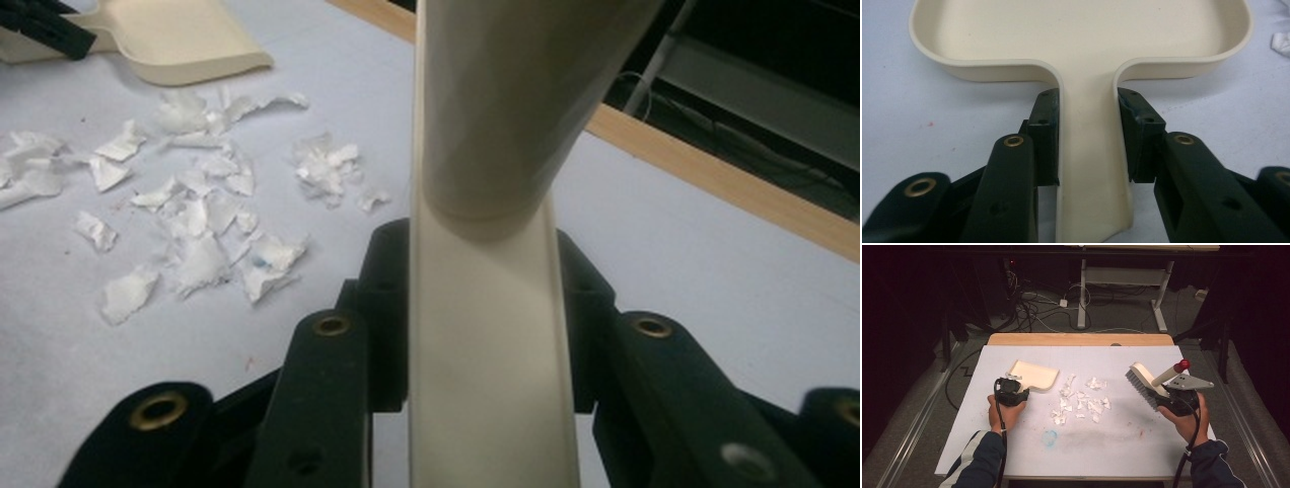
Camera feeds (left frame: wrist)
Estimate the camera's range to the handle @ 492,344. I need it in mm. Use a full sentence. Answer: Measured from the camera, the handle @ 492,344 is 76 millimetres away.
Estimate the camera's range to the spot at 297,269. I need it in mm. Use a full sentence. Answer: Measured from the camera, the spot at 297,269 is 243 millimetres away.
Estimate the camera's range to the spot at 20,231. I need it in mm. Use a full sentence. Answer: Measured from the camera, the spot at 20,231 is 234 millimetres away.
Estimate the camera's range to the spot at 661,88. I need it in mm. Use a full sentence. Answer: Measured from the camera, the spot at 661,88 is 1511 millimetres away.
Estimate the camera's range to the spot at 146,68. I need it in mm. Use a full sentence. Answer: Measured from the camera, the spot at 146,68 is 327 millimetres away.
